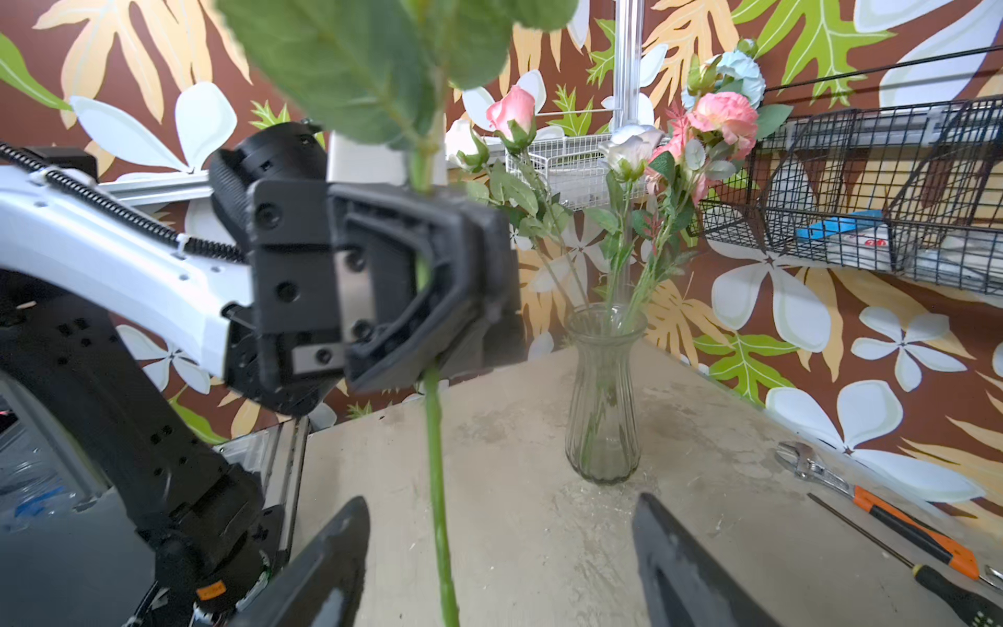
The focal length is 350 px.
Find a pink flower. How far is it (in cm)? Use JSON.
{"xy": [722, 112], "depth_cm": 33.7}
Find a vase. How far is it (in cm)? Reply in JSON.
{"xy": [601, 438], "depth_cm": 46.2}
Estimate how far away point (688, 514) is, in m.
0.43
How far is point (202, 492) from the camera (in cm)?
33.3
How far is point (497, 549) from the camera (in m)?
0.42
